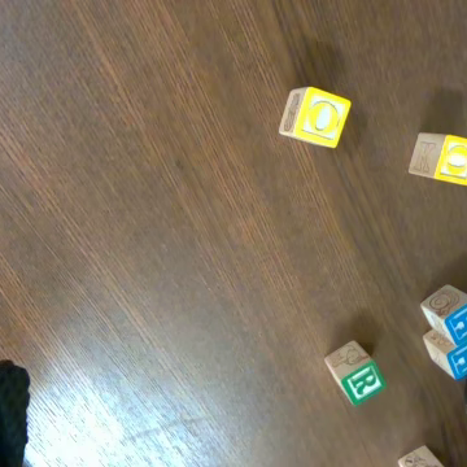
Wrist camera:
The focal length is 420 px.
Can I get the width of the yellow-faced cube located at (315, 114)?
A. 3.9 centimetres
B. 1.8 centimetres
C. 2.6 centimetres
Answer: A
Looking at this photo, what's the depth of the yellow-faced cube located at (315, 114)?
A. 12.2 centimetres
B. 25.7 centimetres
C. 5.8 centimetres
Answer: B
